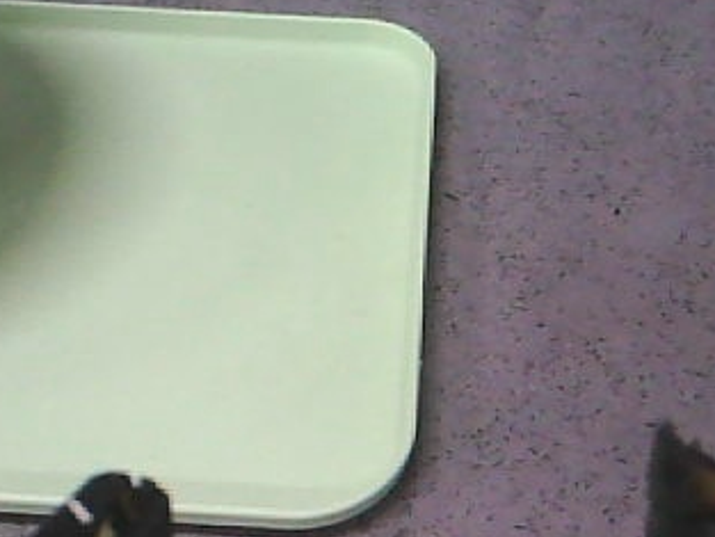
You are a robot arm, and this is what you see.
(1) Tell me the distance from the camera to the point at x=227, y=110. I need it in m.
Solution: 0.47
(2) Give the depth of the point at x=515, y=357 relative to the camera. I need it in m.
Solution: 0.38
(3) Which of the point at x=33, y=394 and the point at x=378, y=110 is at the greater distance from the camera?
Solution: point at x=378, y=110
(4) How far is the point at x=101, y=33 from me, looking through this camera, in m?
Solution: 0.51
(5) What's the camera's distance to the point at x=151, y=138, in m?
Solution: 0.46
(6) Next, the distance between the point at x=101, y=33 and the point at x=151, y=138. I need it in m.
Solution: 0.08
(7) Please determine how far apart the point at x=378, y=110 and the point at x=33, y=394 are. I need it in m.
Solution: 0.19
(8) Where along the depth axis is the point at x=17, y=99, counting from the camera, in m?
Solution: 0.48
